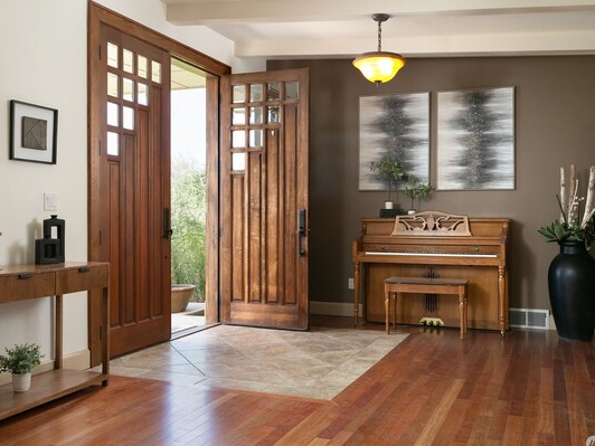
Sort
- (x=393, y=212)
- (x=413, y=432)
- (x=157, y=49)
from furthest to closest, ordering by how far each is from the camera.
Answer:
(x=393, y=212)
(x=157, y=49)
(x=413, y=432)

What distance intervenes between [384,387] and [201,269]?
4.45m

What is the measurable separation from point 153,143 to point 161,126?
0.56 ft

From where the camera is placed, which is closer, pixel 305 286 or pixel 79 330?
pixel 79 330

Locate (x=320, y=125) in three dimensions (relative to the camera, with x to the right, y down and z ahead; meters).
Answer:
(0.25, -1.06, 6.79)

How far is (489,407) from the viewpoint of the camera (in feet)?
11.1

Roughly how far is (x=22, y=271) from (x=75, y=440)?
0.95m

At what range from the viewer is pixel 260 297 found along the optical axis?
5.94 m

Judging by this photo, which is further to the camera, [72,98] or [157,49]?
[157,49]

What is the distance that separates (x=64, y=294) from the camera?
12.3 ft

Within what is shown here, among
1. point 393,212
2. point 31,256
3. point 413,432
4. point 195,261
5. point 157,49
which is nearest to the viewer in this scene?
point 413,432

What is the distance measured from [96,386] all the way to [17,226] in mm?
1077

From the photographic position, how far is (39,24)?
390 cm

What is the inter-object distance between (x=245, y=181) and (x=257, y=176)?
14 centimetres

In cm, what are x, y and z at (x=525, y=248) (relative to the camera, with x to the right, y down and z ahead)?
(219, 25, 595)

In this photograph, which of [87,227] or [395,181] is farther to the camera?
[395,181]

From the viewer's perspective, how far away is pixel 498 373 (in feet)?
13.6

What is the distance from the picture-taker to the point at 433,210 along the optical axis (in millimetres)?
6211

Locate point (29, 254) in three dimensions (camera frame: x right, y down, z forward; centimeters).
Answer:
(-164, 19, 385)

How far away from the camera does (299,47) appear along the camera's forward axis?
19.6 ft

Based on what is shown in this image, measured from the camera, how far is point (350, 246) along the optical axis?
21.9 ft

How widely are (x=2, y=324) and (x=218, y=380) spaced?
1.32m

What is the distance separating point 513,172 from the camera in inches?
235
